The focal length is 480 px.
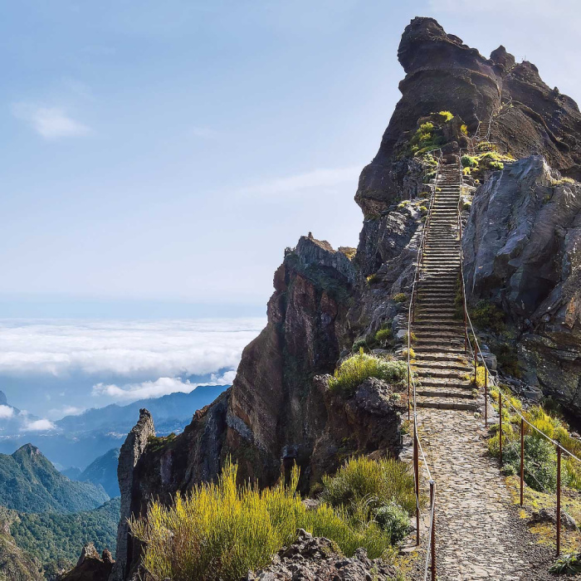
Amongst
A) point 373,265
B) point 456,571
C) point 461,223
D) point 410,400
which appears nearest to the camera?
point 456,571

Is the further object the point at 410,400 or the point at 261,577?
the point at 410,400

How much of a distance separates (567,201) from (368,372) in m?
9.76

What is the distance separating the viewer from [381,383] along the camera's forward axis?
42.4ft

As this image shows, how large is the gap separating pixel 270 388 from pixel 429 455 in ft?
129

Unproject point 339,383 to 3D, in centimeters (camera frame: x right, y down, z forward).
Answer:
(139, 260, 1349)

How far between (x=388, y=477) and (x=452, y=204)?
23.2m

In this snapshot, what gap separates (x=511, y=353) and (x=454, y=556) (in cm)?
1095

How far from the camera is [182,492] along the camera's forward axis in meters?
48.7

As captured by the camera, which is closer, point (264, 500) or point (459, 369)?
point (264, 500)

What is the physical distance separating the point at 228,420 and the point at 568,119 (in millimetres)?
51414

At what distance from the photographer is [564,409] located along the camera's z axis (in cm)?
1439

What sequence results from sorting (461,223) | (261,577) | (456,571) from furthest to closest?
(461,223) → (456,571) → (261,577)

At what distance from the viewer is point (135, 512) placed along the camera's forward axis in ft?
187

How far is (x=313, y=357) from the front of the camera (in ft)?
150

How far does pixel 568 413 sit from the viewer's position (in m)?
14.3

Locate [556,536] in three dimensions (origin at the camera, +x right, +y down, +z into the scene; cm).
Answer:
(365, 338, 660)

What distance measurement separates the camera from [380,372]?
1367 cm

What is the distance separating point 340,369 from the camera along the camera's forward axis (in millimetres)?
14445

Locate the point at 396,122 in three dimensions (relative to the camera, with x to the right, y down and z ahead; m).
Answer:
(11.18, -17.76, 50.81)

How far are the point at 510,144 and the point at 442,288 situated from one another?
95.0 ft

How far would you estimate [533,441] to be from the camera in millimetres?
9914

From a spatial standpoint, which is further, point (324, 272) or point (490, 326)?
point (324, 272)
